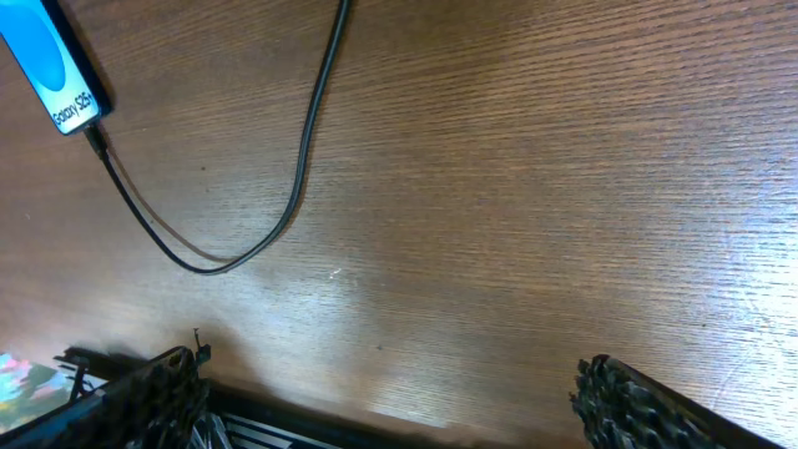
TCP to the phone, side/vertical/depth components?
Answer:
245 millimetres to the left; 77 millimetres up; 230 millimetres forward
